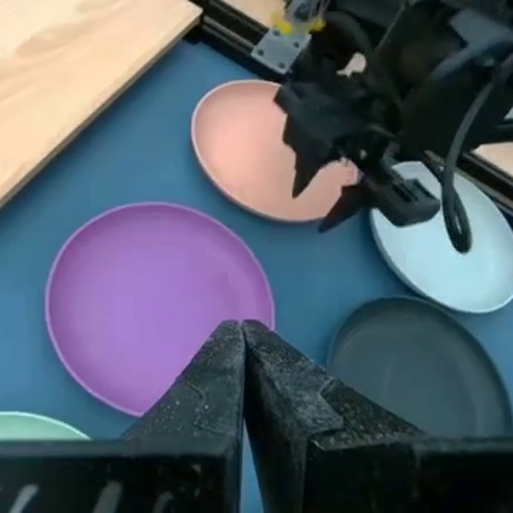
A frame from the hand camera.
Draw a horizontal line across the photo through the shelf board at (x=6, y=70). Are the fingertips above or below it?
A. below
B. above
A
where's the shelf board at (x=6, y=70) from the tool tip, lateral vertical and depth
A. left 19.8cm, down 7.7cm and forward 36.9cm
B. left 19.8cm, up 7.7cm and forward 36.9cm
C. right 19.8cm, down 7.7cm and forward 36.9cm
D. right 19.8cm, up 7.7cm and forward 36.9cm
B
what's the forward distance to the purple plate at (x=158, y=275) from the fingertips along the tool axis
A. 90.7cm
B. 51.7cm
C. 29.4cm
C
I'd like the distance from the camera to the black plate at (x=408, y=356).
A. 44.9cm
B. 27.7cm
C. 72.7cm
A
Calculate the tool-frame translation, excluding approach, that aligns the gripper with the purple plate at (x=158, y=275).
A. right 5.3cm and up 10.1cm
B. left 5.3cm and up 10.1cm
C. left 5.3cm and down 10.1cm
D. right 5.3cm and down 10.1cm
C
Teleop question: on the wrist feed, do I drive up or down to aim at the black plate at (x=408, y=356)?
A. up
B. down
B
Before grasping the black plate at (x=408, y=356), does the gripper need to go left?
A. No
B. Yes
A
